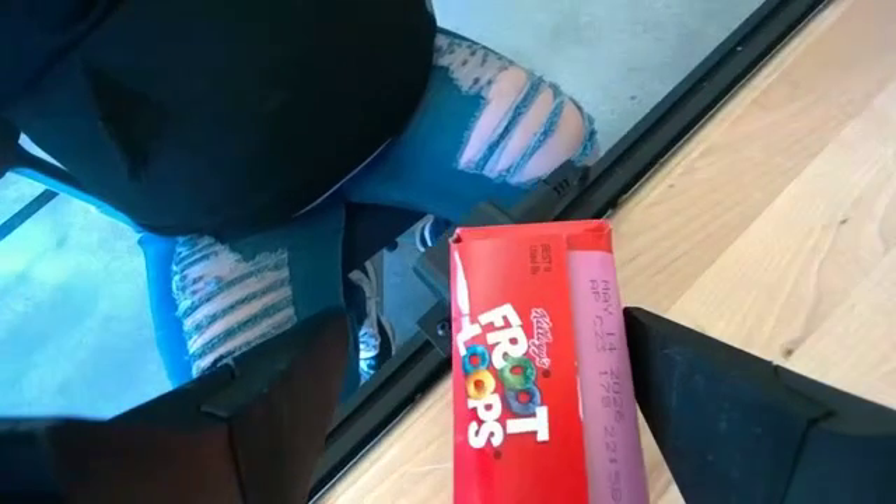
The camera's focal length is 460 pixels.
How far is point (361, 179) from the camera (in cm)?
59.1
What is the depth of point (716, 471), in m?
0.075
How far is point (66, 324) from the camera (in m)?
1.316
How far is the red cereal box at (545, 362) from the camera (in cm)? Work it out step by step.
Actual size ≈ 3.6 cm
Endpoints: (453, 364), (627, 362)
Apparent size = √((627 − 453)² + (364 − 362)²) = 174 px
Distance = focal length × actual size ÷ apparent size = 460 × 3.6 ÷ 174 = 9.5 cm
